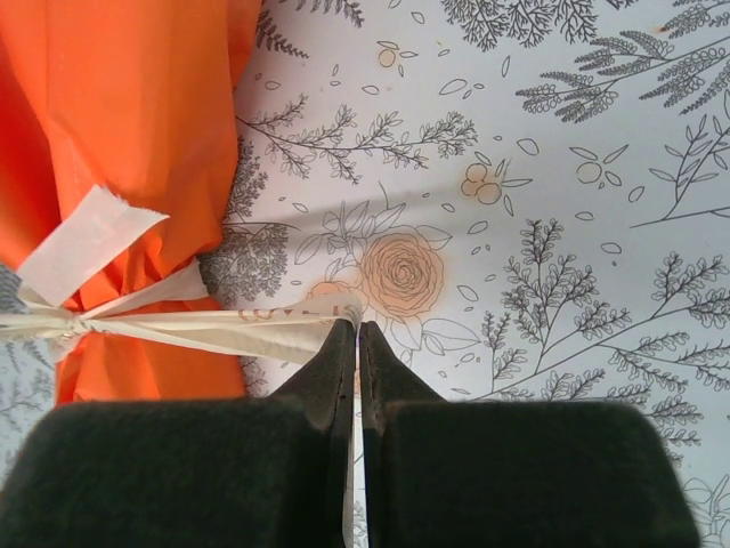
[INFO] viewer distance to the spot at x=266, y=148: 8.7 in.
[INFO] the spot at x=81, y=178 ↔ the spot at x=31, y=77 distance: 2.3 in.
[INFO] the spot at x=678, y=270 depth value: 6.2 in.
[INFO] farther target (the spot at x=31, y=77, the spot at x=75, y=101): The spot at x=31, y=77.
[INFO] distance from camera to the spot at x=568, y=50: 6.4 in.
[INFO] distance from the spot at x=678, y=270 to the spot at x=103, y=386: 9.3 in.
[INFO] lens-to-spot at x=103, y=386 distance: 7.8 in.
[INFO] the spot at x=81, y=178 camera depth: 6.9 in.
